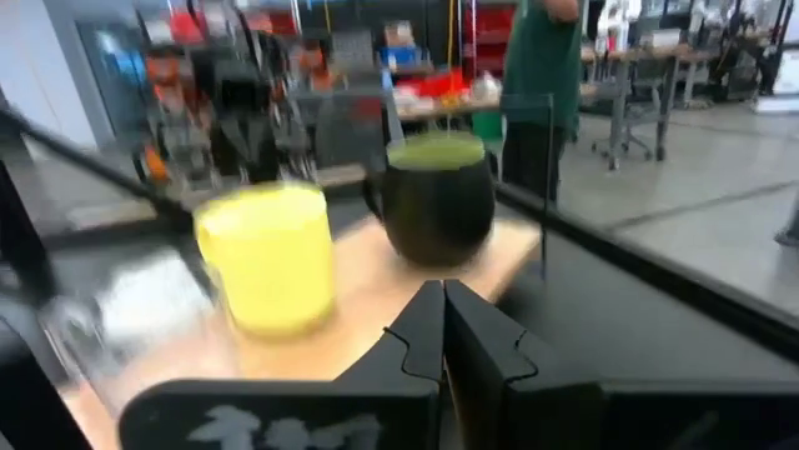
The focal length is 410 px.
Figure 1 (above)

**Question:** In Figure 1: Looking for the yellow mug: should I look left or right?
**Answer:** Left

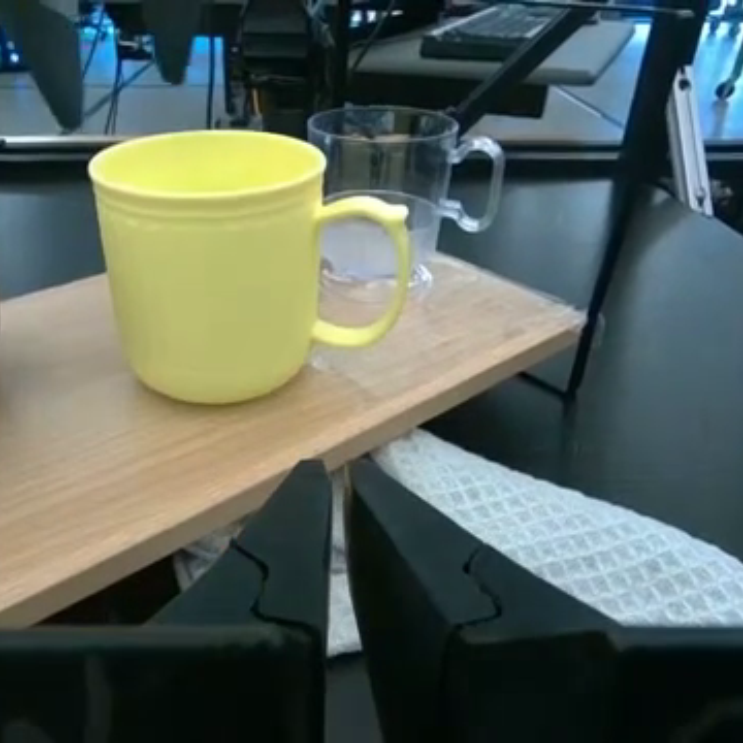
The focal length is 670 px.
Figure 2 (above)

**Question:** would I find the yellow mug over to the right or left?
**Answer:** Left

